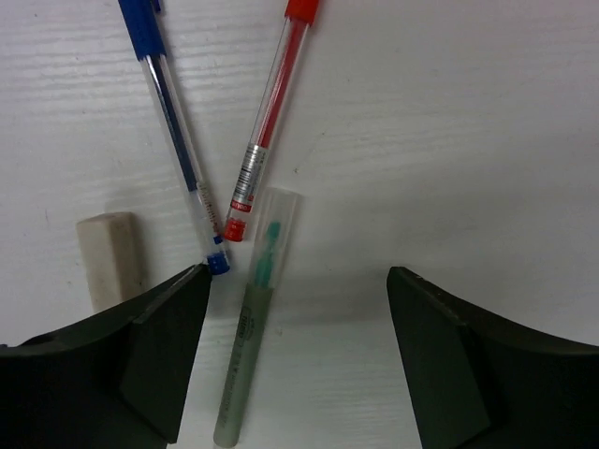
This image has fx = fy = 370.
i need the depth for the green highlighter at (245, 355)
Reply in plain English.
The green highlighter at (245, 355) sits 15.4 cm from the camera.
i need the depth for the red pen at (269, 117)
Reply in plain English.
The red pen at (269, 117) sits 13.6 cm from the camera.
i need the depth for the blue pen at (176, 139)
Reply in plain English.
The blue pen at (176, 139) sits 13.7 cm from the camera.
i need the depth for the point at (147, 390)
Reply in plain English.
The point at (147, 390) sits 9.2 cm from the camera.
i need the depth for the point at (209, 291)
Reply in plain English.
The point at (209, 291) sits 15.1 cm from the camera.
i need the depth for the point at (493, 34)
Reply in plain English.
The point at (493, 34) sits 13.4 cm from the camera.
